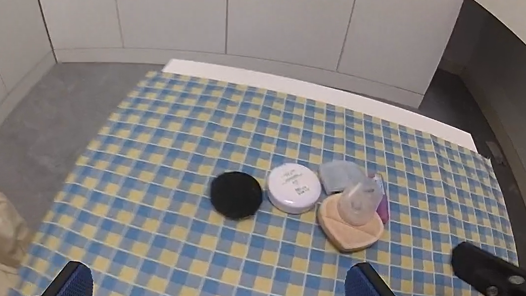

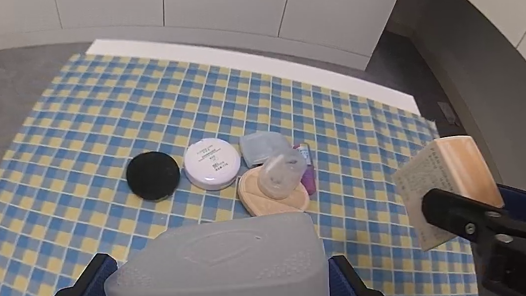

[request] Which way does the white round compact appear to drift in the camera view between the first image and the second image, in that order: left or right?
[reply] Left.
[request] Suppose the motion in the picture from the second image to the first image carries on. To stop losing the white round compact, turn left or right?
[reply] Right.
